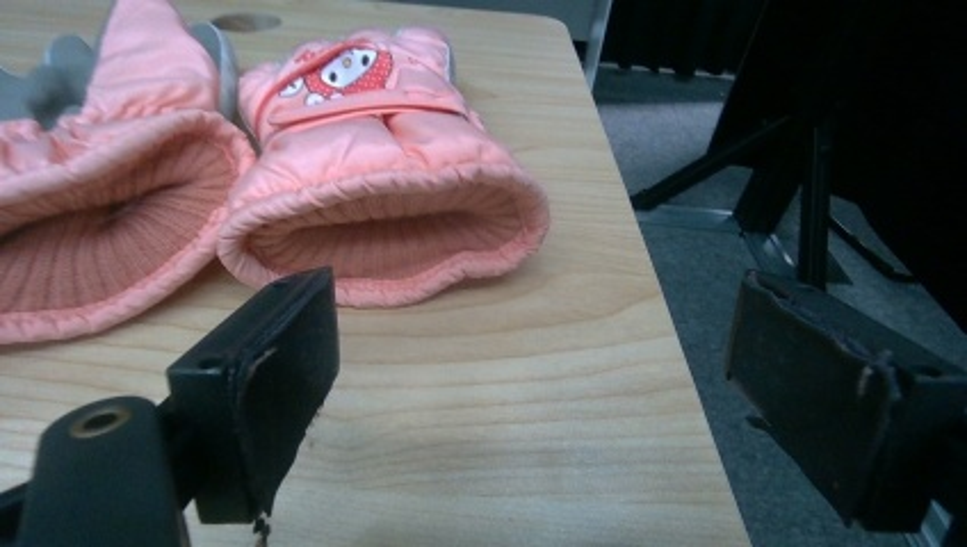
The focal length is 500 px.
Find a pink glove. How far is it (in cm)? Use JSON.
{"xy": [384, 194], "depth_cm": 13.7}
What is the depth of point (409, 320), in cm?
16.3
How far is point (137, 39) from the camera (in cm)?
19.6
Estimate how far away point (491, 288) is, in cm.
17.8
